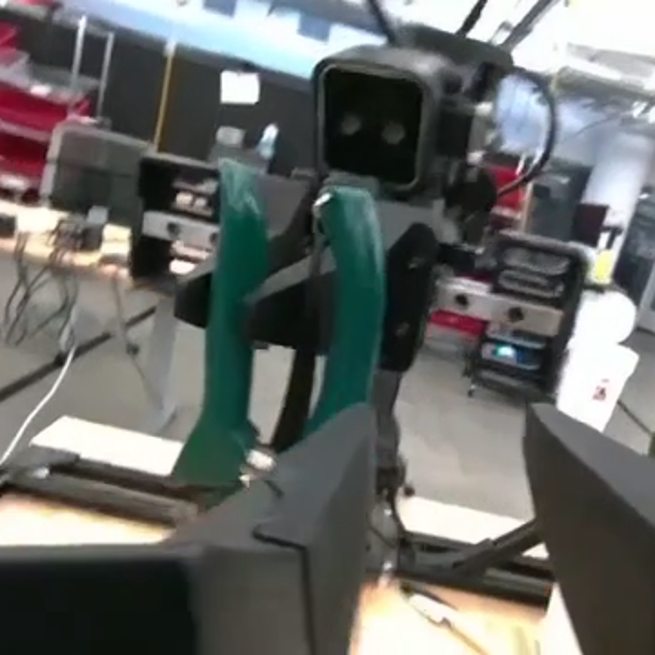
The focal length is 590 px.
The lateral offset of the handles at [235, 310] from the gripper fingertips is 5 cm left.
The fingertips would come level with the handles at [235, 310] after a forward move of 5 cm.
